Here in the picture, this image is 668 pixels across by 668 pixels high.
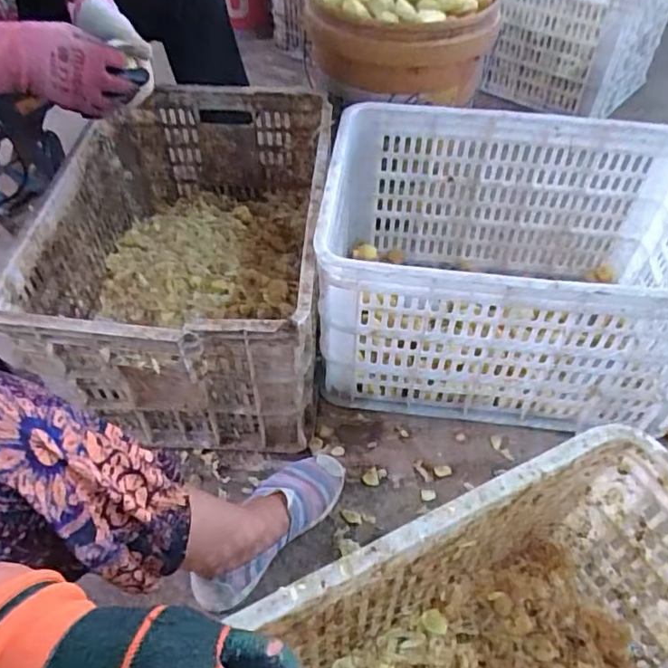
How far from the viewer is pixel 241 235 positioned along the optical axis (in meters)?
0.981

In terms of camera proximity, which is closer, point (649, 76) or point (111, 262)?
point (111, 262)

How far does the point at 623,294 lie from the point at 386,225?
488 mm

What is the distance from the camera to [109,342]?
593 mm

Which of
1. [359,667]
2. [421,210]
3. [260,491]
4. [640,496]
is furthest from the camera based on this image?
[421,210]

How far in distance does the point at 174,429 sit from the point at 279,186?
18.72 inches

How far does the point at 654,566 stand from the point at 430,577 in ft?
0.677

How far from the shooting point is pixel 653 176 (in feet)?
2.885

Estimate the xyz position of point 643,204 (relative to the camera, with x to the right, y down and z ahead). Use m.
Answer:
(0.489, -0.205, 0.913)

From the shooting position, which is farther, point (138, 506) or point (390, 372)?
point (390, 372)

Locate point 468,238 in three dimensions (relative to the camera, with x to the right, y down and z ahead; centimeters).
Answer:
(23.6, -16.7, 101.2)

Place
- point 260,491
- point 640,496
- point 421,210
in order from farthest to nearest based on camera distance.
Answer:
point 421,210 > point 260,491 > point 640,496

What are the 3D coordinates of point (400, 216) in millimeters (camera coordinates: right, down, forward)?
(116, -203, 1003)

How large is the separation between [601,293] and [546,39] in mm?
981

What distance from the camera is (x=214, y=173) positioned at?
3.310 ft

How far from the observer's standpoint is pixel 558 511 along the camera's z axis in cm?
58.4

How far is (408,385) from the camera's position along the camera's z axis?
794 mm

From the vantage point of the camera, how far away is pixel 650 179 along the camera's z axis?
2.900 feet

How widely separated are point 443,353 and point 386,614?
1.068 ft

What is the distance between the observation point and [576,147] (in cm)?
86.8

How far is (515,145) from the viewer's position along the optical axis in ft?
2.863

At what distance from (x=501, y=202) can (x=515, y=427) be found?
37.0 cm

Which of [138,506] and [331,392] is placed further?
[331,392]
